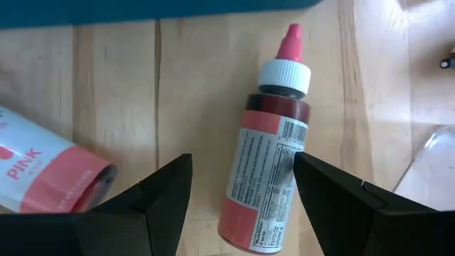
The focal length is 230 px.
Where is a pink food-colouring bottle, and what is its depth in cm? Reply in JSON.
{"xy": [266, 188], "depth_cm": 10.7}
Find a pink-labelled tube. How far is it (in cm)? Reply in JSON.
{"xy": [43, 177], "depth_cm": 9.1}
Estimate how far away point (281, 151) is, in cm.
10.8
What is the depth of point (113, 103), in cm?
12.8
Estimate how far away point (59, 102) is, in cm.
12.3
